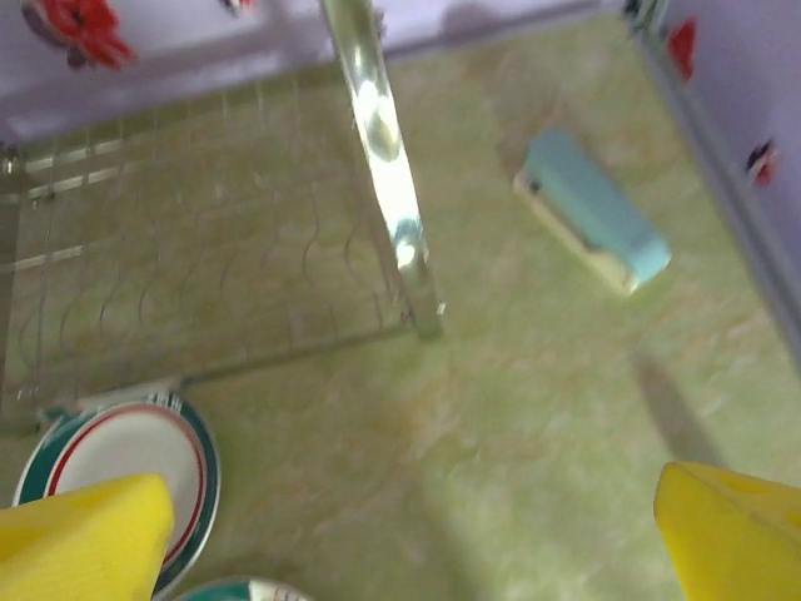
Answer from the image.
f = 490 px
Query: Laying a cloth over one half of the frame, right or left, which half leaves the blue stapler covered?
Result: Right
Query: Suppose a robot must pull the blue stapler, not push it, so it ends up further off-centre in the image. Which side of the blue stapler should the gripper hold, left or right?
Result: Right
